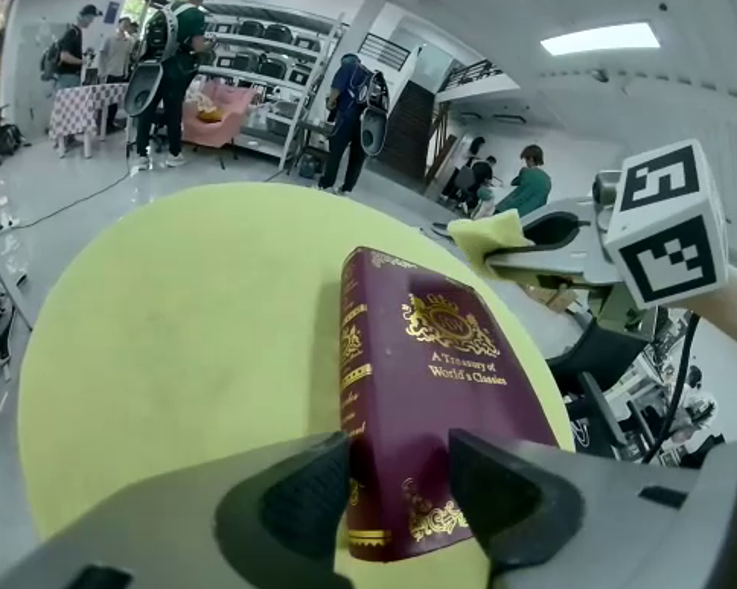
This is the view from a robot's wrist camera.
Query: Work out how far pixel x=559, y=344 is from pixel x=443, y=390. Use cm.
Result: about 318.4 centimeters
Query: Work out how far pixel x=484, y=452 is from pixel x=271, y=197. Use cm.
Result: about 36.5 centimeters
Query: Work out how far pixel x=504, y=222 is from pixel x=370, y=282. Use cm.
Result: about 13.1 centimeters
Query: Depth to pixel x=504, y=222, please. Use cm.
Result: about 18.0 centimeters
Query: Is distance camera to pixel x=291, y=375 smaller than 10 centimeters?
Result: no
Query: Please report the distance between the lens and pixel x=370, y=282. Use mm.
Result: about 174 millimeters
